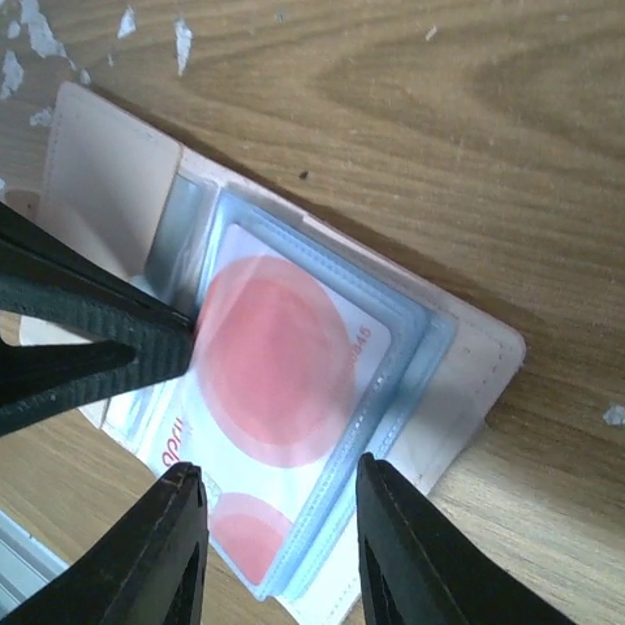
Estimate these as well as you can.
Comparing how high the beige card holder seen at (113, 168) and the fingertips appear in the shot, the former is higher.
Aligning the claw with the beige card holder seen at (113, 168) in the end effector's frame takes 2.1 inches to the left and 1.7 inches up.
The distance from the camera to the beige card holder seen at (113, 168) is 6.4 inches.
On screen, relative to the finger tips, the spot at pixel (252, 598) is lower.
